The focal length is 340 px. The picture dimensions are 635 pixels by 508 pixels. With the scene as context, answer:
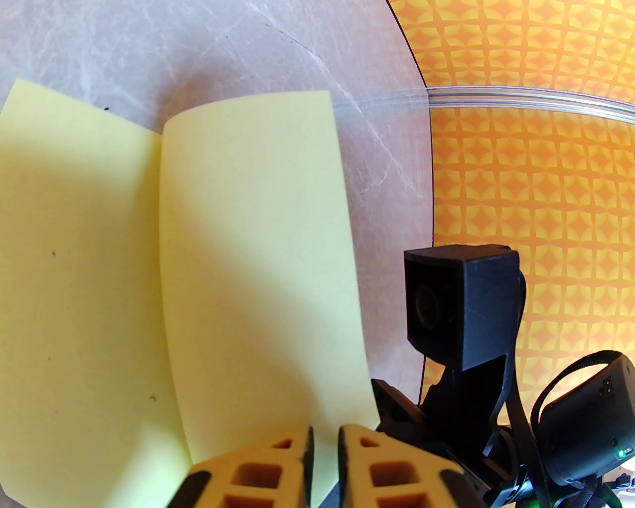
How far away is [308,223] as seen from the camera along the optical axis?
8.8 centimetres

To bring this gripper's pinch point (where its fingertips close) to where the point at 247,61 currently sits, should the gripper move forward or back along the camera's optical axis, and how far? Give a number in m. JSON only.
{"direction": "forward", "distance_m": 0.026}

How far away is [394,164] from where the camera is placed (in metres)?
0.321

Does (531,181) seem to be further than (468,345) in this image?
Yes

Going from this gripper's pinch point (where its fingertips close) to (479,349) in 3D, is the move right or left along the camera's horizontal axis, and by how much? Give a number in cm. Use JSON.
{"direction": "right", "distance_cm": 6.4}

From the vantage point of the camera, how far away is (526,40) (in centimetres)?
36.2

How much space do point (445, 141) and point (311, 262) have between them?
0.665 m

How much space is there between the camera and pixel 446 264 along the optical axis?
11.1cm

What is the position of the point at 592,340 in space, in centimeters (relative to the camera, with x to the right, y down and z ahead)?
(57.4, 15.2, 48.6)

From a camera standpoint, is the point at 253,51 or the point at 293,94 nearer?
the point at 293,94

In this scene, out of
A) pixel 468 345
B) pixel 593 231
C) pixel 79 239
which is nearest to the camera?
pixel 79 239

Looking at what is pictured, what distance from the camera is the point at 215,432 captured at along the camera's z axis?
0.090 m

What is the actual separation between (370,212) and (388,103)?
136 mm

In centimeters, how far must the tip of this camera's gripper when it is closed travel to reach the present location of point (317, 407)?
0.7

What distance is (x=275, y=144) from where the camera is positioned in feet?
0.276

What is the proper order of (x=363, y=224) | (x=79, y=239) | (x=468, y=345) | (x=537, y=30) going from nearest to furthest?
(x=79, y=239)
(x=468, y=345)
(x=363, y=224)
(x=537, y=30)

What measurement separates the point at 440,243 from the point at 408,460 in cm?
63.0

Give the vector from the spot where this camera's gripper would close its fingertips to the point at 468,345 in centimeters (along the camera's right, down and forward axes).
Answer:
(5.8, -1.8, 1.4)

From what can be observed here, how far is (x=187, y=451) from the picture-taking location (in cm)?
9.9

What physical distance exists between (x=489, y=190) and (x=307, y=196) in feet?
2.077

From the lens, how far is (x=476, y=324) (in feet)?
0.345

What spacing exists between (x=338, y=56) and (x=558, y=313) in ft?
2.050

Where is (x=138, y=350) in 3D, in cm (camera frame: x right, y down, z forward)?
(-5.2, 2.4, 8.4)

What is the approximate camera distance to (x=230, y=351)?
0.284 ft

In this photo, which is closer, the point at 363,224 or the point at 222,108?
the point at 222,108

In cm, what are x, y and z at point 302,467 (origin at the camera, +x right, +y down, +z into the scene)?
(-0.3, 4.5, 6.5)

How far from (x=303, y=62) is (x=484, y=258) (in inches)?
5.41
